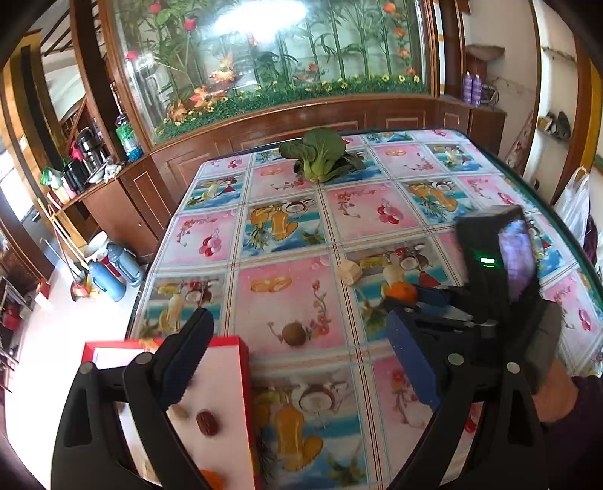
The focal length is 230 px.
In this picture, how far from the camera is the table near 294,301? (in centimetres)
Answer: Around 26.5 cm.
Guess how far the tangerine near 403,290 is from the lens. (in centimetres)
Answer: Around 21.8 cm.
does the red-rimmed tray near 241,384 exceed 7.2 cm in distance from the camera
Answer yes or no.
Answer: Yes.
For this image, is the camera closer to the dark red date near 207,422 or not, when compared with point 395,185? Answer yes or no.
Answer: Yes.
